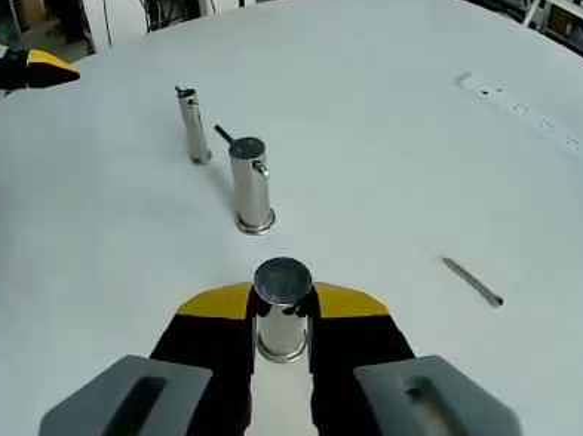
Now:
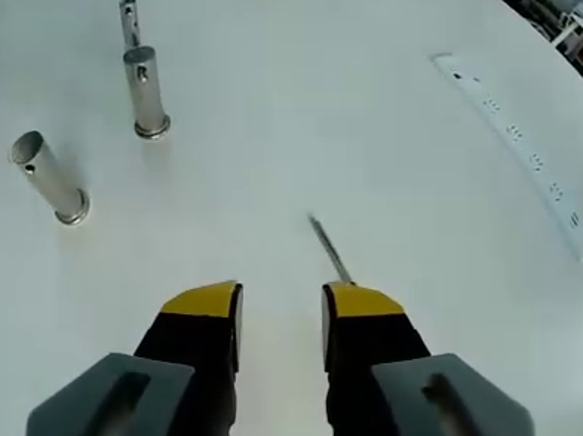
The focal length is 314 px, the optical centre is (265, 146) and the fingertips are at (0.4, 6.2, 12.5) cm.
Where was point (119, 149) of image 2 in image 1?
[227, 251]
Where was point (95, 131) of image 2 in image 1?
[185, 234]
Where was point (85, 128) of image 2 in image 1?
[169, 233]
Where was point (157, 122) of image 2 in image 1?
[264, 217]
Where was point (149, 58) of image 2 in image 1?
[261, 151]
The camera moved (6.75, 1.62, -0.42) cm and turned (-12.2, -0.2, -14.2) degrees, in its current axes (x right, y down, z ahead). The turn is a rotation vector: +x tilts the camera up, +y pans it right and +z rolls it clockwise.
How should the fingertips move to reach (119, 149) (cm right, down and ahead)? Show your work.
In image 1: (227, 251)
Lens distortion: too large to triangulate
Depth ~ 20.2 cm
Right of the camera ~ -10.2 cm
Down from the camera ~ 0.2 cm
From the fingertips = (right, down, depth) - fingertips = (-10.2, 0.2, 20.2) - (0.4, 6.2, 12.5) = (-10.6, -6.0, 7.7) cm
Is that point where the fingertips would close? no
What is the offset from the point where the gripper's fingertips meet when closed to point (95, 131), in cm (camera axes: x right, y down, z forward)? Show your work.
In image 1: (185, 234)
Lens distortion: too large to triangulate
Depth ~ 20.8 cm
Right of the camera ~ -12.6 cm
Down from the camera ~ -1.1 cm
From the fingertips = (right, down, depth) - fingertips = (-12.6, -1.1, 20.8) - (0.4, 6.2, 12.5) = (-13.0, -7.3, 8.3) cm
Is that point where the fingertips would close? no
